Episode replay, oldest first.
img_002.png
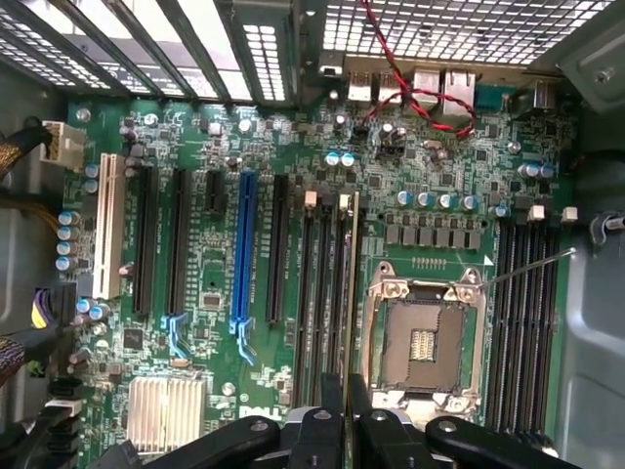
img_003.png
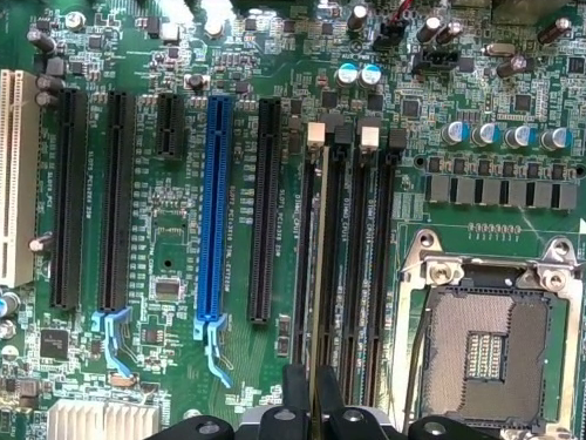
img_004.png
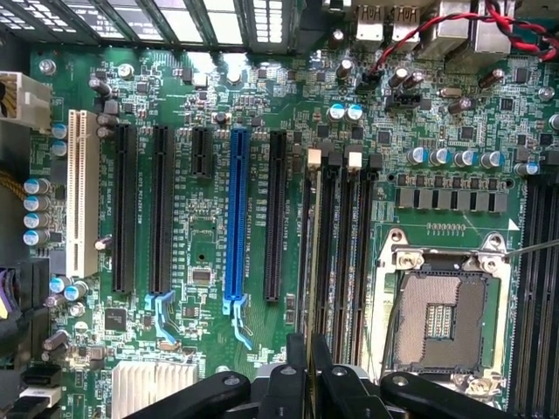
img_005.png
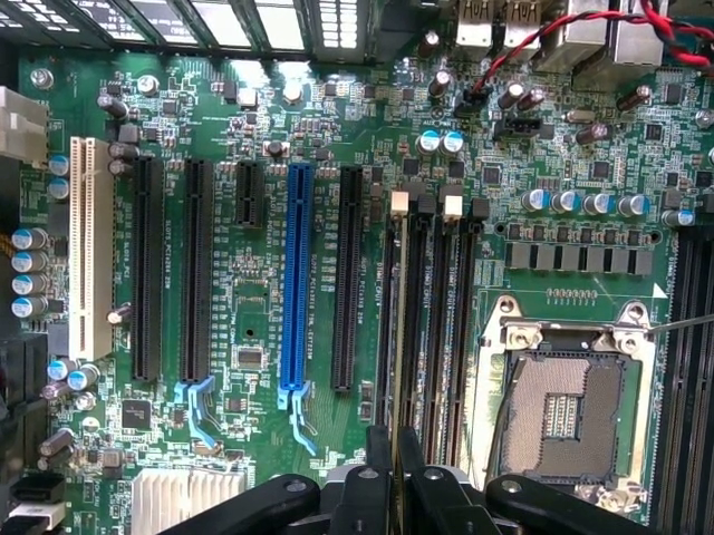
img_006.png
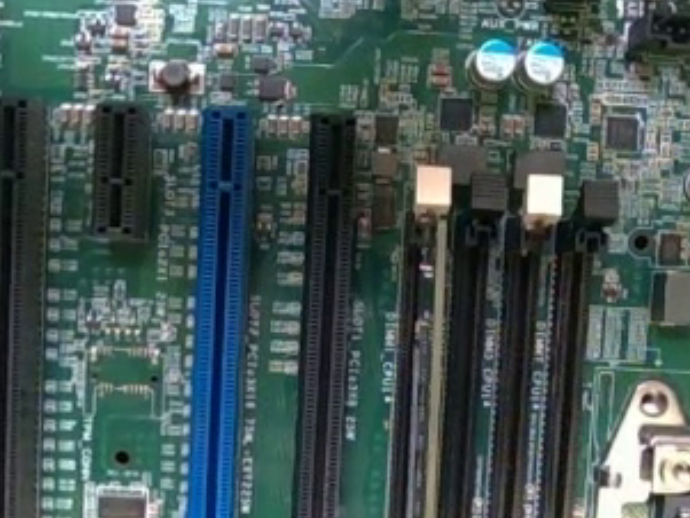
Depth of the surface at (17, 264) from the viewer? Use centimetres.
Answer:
17.4
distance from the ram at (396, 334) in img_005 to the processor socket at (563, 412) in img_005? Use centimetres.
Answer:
8.1
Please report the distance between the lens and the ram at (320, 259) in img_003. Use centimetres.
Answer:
19.4
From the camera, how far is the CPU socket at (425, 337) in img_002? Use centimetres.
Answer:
24.5
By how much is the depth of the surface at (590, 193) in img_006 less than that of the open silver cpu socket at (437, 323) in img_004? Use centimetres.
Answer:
2.7
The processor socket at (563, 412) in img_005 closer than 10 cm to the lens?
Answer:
no
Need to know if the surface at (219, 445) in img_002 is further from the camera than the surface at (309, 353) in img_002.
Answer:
no
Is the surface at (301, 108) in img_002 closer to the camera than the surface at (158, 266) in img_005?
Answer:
no
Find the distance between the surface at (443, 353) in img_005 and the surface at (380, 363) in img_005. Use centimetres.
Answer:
2.7
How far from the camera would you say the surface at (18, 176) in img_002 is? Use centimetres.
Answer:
21.0
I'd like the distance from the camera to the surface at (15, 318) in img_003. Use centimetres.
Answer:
19.4
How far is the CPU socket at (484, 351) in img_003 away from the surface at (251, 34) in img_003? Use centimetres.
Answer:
16.5
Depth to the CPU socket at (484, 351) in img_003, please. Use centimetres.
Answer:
19.8
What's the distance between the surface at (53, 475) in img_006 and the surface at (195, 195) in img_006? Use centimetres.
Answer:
6.4
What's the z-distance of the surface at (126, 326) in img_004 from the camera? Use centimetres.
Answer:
19.3
